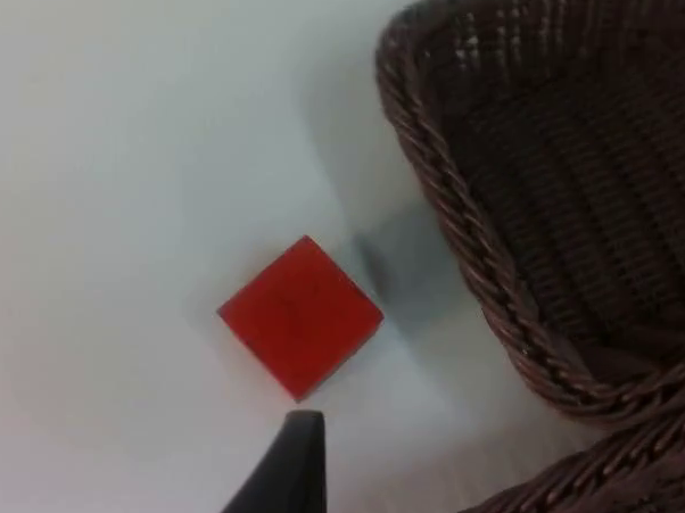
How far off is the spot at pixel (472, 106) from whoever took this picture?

About 344 millimetres.

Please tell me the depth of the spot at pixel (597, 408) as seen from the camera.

About 251 millimetres.

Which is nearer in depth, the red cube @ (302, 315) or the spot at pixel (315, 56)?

The red cube @ (302, 315).

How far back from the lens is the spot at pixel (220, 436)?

About 309 millimetres.

